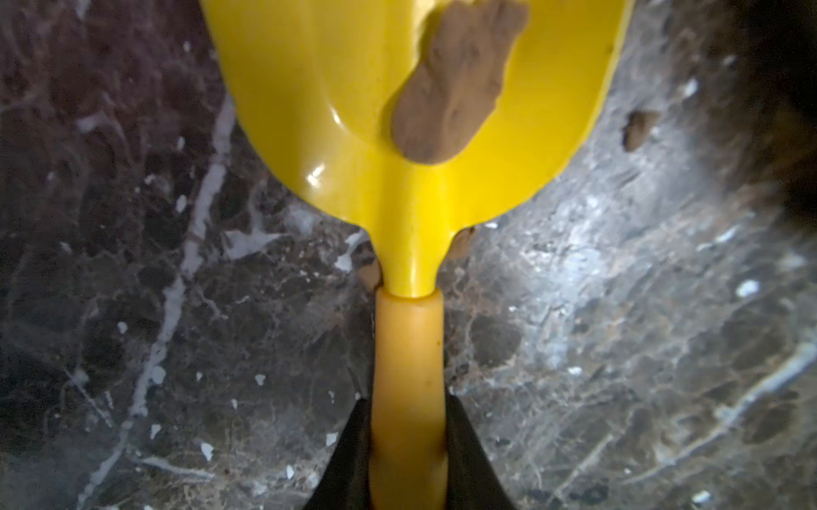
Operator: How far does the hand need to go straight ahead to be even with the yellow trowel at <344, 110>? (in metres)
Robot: 0.009
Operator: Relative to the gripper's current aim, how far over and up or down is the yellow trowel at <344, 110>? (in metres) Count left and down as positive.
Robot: 0.013, -0.085
